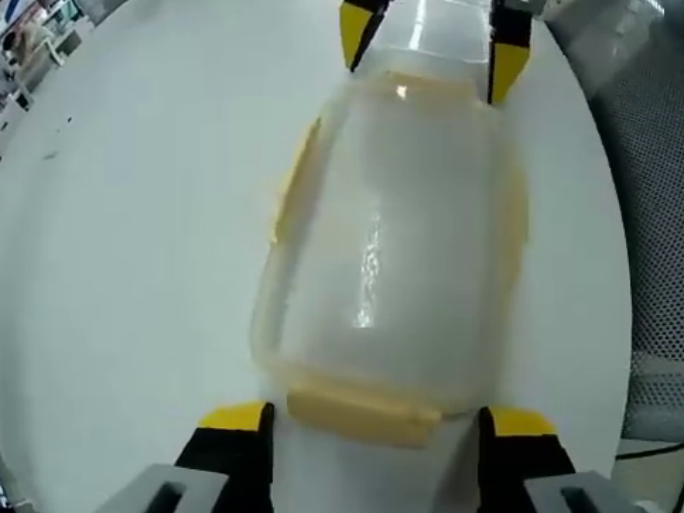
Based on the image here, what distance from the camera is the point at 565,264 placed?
126 millimetres

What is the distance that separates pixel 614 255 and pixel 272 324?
19.7 cm

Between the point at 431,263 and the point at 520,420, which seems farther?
the point at 431,263

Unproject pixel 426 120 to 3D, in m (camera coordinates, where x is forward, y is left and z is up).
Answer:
(0.162, -0.048, 0.082)

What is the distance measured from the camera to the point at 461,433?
0.358 feet

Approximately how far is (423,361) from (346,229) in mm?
71

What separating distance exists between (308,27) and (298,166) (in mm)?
170

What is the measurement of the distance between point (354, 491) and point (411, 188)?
15.2 cm

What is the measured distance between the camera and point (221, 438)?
7.9 cm

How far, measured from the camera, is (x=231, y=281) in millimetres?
145

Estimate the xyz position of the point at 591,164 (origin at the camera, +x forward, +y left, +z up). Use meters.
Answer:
(0.143, -0.166, 0.066)

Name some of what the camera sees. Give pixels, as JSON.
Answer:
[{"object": "clear container", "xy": [392, 229]}]

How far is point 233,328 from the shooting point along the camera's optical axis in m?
0.137

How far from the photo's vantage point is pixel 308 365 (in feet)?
0.417

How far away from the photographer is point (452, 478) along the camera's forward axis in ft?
0.335

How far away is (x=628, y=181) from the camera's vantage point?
0.482 feet

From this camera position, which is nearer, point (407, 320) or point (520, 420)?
point (520, 420)
